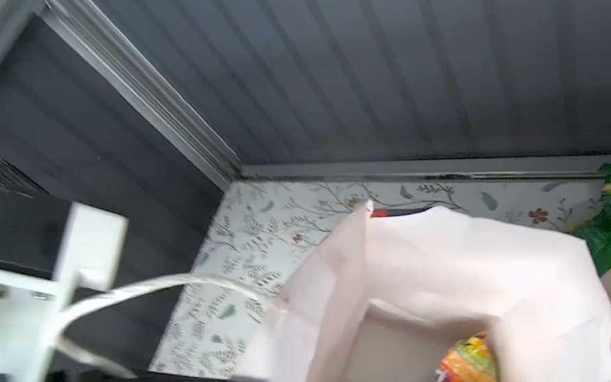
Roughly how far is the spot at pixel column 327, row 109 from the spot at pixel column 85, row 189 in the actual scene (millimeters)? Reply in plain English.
Just about 337mm.
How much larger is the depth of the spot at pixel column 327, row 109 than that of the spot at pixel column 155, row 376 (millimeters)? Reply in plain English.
The gap is 418mm.
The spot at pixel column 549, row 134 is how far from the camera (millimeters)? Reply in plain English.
It's about 501mm away.
